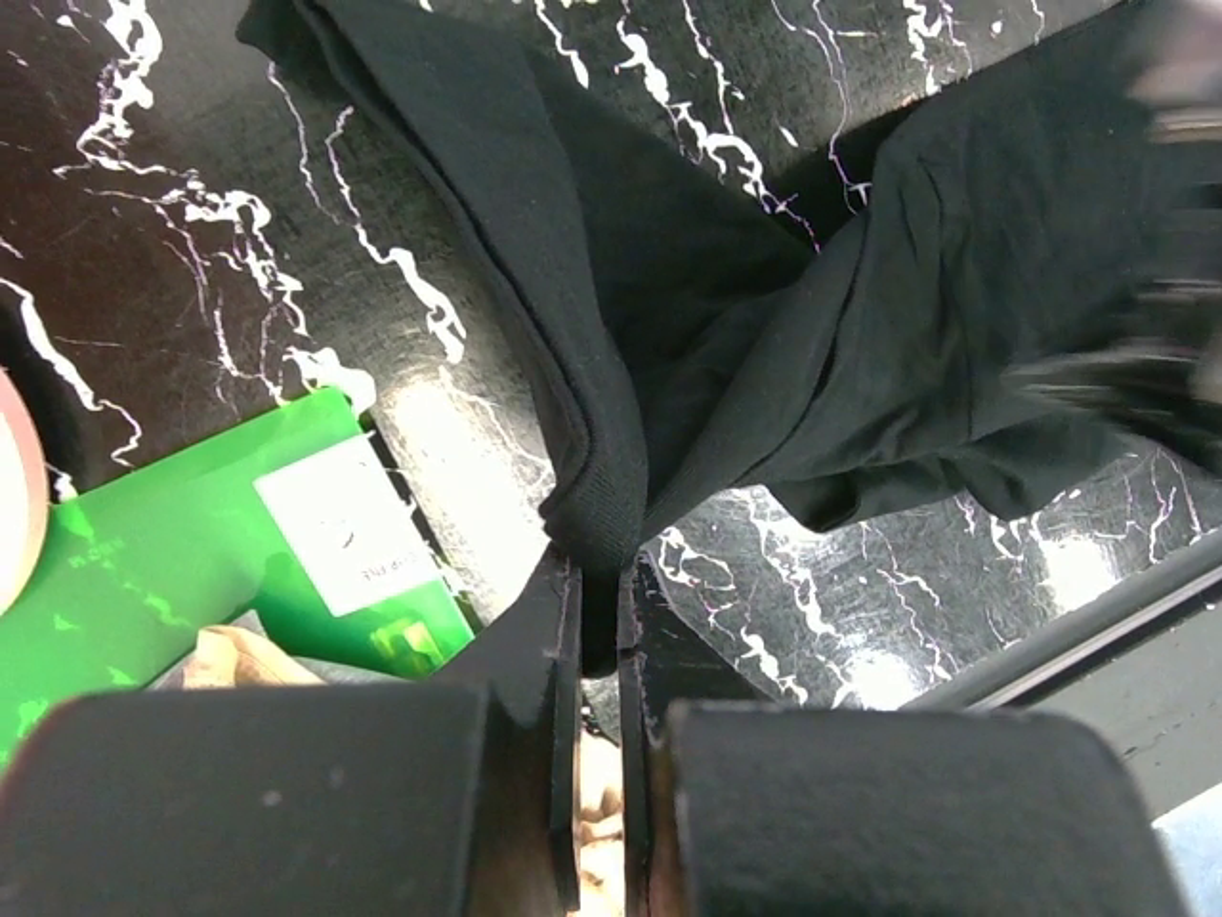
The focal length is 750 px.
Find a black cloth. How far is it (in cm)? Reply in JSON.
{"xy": [986, 266], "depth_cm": 33.0}
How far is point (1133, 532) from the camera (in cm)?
39.6
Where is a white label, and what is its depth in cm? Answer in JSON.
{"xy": [333, 501], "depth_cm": 31.8}
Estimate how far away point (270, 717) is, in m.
0.03
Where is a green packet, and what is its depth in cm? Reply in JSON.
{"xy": [277, 516], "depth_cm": 31.9}
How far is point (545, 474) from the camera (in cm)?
34.0
